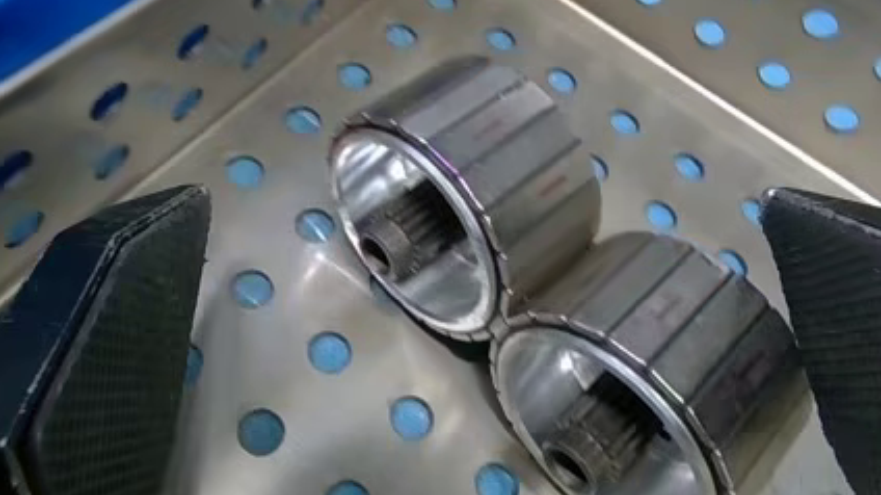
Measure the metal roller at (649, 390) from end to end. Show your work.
True span ~ 3.6 cm
Edges: (558, 483), (753, 287)
Span in the image = sqrt((753 - 558)**2 + (483 - 287)**2) = 276 px
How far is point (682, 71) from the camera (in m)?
0.168
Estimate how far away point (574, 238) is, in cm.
11.2
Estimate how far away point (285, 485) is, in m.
0.103
